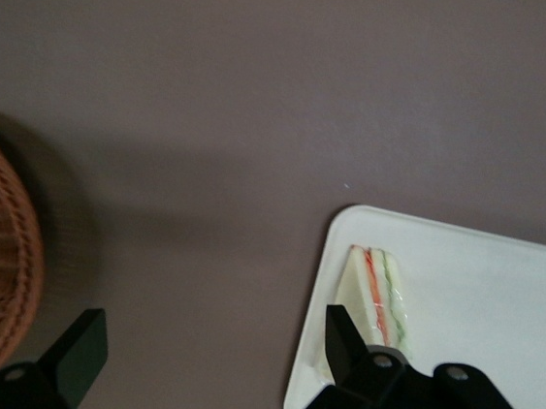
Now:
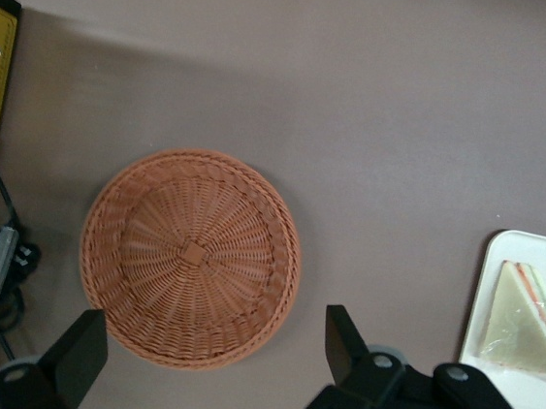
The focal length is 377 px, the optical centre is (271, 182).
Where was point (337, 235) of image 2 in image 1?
[122, 212]
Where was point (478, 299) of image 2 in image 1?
[316, 297]
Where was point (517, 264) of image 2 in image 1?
[367, 250]
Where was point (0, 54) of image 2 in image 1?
out of view
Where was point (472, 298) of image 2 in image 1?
[310, 295]
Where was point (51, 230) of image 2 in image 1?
out of view
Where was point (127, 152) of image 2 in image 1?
out of view
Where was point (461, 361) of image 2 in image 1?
[293, 373]
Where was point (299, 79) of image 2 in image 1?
out of view
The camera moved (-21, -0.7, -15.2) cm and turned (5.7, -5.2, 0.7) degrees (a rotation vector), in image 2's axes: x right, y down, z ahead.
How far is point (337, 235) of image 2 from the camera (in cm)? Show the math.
In image 1: (122, 212)
Lens distortion: small
With the camera's turn undone = (122, 212) rotated by (-5.7, 5.2, -0.7) degrees = (159, 250)
Disparity in x = 159 − 337 = -178 px
Pixels from centre = 159 − 271 = -112 px
Depth = (focal length × move right − pixels from centre × move ahead) / disparity = (377 × (-21) − (-112) × (-15.2)) / (-178) = (-7917 − 1702.4) / (-178) = -9619.4 / (-178) = 54.0 cm
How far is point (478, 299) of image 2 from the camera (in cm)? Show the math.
In image 1: (316, 297)
Lens distortion: small
With the camera's turn undone = (316, 297) rotated by (-5.7, 5.2, -0.7) degrees = (355, 341)
Disparity in x = 355 − 478 = -123 px
Pixels from centre = 355 − 271 = 84 px
Depth = (focal length × move right − pixels from centre × move ahead) / disparity = (377 × (-21) − 84 × (-15.2)) / (-123) = (-7917 − (-1276.8)) / (-123) = -6640.2 / (-123) = 54.0 cm
